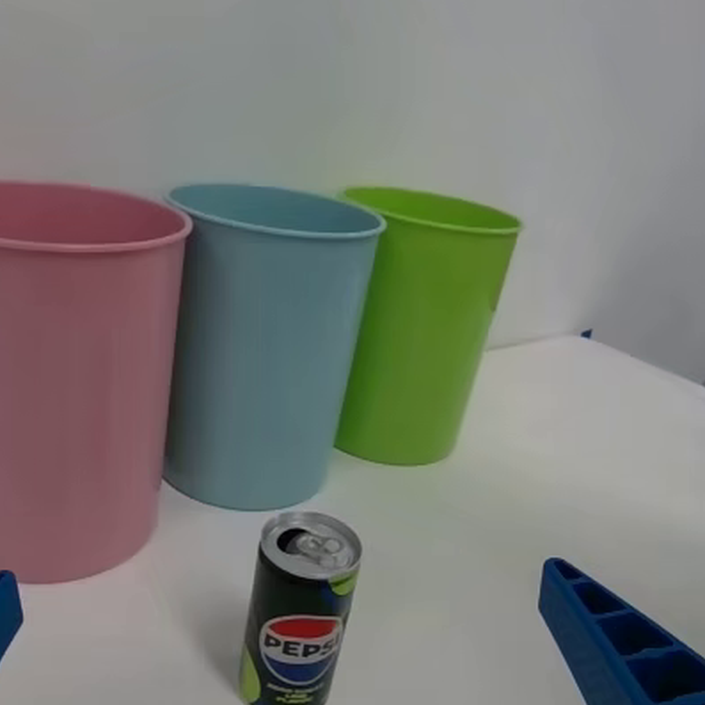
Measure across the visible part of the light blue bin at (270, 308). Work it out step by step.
Real size ≈ 26.1 cm
Edges: (272, 507), (277, 189)
Apparent size = √((277 - 272)² + (507 - 189)²) = 318 px
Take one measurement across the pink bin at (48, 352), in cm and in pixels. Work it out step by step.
Real size ≈ 26.5 cm
Edges: (46, 185), (46, 581)
Apparent size = 581 - 185 = 396 px
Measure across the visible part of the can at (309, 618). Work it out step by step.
Real size ≈ 5.0 cm
Edges: (248, 608), (344, 624)
Apparent size = √((344 - 248)² + (624 - 608)²) = 97 px
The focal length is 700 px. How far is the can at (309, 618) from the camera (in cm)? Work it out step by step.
Distance = focal length · real size / apparent size = 700 · 5.0 / 97 = 36.1 cm
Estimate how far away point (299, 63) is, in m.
0.569
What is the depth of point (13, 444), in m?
0.397
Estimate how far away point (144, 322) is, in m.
0.399
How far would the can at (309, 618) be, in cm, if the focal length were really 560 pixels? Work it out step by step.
Distance = focal length · real size / apparent size = 560 · 5.0 / 97 = 28.9 cm
